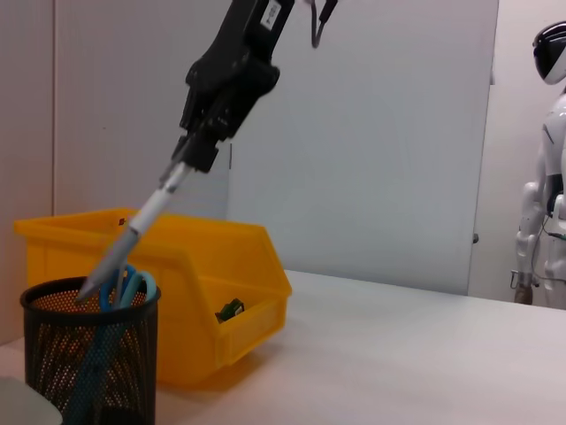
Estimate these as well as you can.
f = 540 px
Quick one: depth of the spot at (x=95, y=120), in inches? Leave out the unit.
23.5

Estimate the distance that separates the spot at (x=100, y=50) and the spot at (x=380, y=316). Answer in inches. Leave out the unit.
17.7

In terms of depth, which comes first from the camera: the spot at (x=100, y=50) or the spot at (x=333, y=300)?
spot at (x=100, y=50)

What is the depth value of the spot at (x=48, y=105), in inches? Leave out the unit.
21.0

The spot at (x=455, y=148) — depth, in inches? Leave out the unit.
30.8

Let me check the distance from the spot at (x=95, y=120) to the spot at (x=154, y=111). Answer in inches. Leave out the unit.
4.5

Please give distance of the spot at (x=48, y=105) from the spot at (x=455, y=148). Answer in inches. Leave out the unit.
21.4

